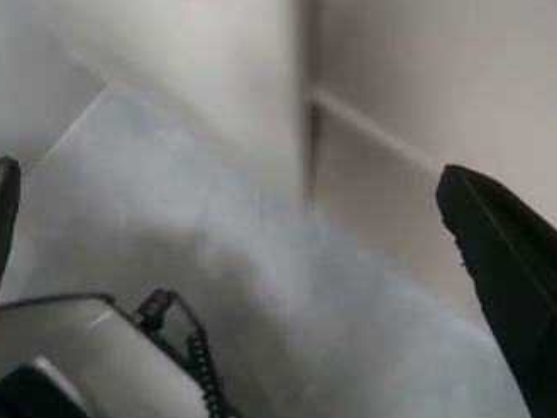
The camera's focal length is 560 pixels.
What is the distance between the camera and the surface at <183, 187> in millimeters? Leave out the unit.
899

Is the separation between the surface at <325, 405> and the camera under 600 mm?
No

Quick one: depth of the surface at <307, 285> in millimeters? Leave out the unit.
838

What's the camera's distance to the surface at <305, 305> in millimeters? Leave out the unit.
832

